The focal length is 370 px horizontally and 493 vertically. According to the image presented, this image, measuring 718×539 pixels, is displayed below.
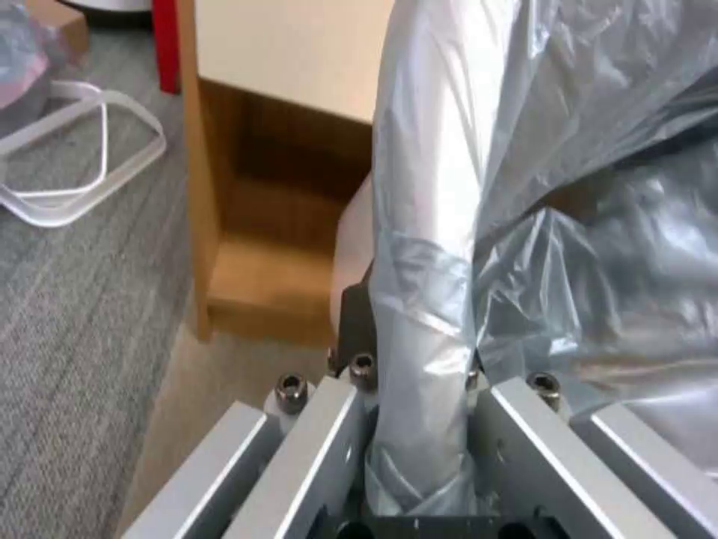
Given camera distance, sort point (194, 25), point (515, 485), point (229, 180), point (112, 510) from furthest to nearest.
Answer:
1. point (229, 180)
2. point (112, 510)
3. point (194, 25)
4. point (515, 485)

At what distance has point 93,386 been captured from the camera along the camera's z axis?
0.420 m

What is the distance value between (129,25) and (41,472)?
80.9 cm

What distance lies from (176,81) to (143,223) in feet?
1.006

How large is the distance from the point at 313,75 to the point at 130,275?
37.7 centimetres

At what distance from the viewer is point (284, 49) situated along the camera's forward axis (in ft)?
0.930

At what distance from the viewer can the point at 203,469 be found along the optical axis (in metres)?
0.074

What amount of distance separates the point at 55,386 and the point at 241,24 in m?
0.374

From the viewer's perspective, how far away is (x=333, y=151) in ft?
2.220

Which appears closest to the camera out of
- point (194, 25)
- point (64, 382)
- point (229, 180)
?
point (194, 25)

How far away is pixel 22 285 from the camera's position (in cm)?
46.3

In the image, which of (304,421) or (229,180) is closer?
(304,421)

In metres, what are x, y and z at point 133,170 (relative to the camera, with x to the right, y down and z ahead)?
(-0.383, -0.123, 0.619)

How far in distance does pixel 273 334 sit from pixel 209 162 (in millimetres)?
196

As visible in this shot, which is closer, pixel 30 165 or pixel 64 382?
pixel 64 382

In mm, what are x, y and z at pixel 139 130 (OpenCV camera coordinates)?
(-410, -191, 680)

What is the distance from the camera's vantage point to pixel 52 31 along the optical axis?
0.570 m

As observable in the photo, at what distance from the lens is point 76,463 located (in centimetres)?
37.7

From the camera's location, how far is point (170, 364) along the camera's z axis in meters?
0.455

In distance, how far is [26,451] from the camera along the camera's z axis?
0.371m

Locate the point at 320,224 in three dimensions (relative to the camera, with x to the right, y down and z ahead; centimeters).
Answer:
(-5.9, -5.0, 56.2)

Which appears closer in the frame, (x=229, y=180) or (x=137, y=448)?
(x=137, y=448)

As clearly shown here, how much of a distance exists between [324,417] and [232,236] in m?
0.450
